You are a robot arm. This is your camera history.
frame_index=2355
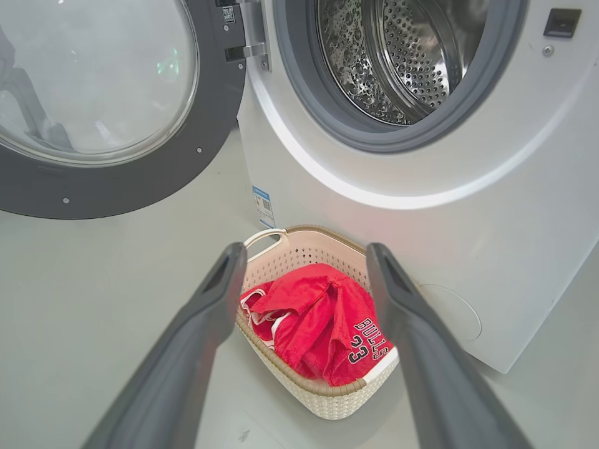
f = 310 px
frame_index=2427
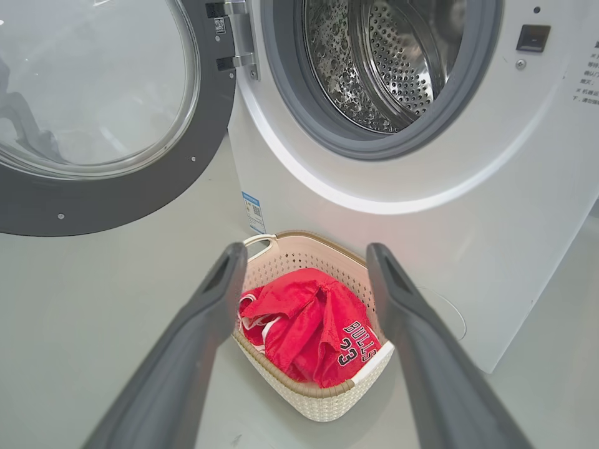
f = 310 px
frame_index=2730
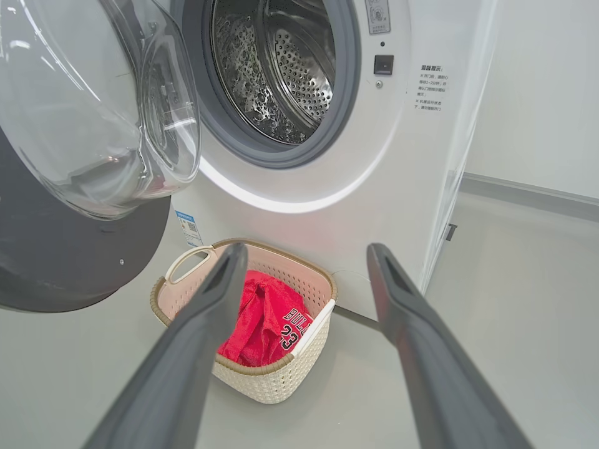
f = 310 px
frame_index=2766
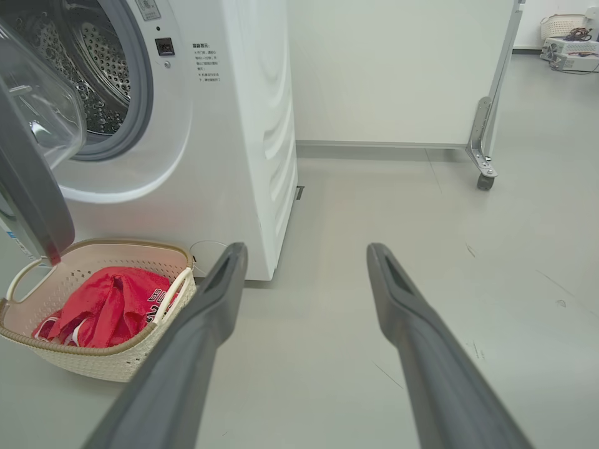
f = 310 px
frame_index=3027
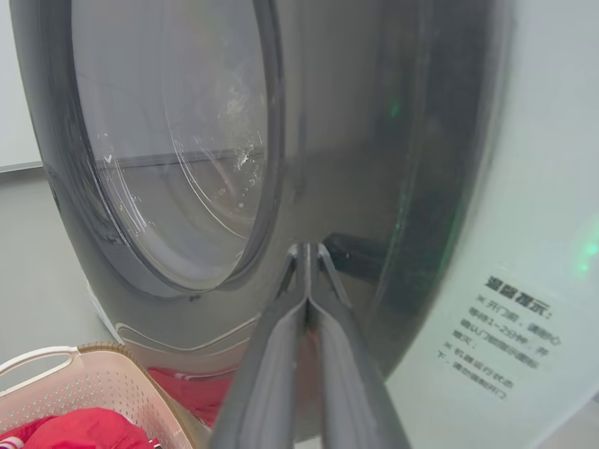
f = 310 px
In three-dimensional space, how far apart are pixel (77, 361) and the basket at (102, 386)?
Somewhere around 1.9 inches.
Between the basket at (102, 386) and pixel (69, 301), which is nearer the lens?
The basket at (102, 386), I think.
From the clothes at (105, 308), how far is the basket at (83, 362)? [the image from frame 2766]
Around 3.7 inches.
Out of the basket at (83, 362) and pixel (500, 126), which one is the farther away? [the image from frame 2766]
Pixel (500, 126) sits farther back.
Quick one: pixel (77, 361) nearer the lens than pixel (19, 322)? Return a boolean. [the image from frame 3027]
True
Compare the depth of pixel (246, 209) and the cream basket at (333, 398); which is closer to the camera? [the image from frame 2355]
That's the cream basket at (333, 398).
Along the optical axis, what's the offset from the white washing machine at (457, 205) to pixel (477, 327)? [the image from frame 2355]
Just about 2.5 inches.
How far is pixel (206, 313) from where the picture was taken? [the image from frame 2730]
3.2 inches.
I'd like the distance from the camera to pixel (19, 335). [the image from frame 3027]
I'd estimate 21.2 inches.
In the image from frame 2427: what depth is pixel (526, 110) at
It's roughly 12.0 inches from the lens.
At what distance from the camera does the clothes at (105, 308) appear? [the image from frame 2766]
Its depth is about 20.1 inches.
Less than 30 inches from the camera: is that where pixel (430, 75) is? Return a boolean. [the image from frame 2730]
True
